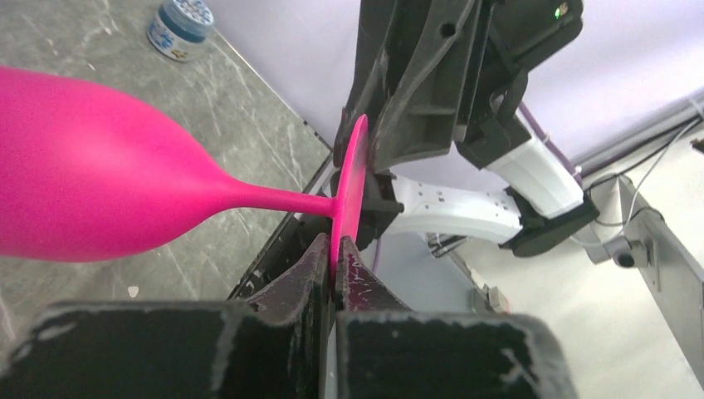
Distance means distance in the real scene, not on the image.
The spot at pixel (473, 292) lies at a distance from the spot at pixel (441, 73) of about 71.6 centimetres.
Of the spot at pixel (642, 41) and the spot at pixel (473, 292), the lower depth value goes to the spot at pixel (642, 41).
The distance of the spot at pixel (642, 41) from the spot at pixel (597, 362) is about 107.0 centimetres.
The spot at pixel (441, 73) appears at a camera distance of 18.7 centimetres.
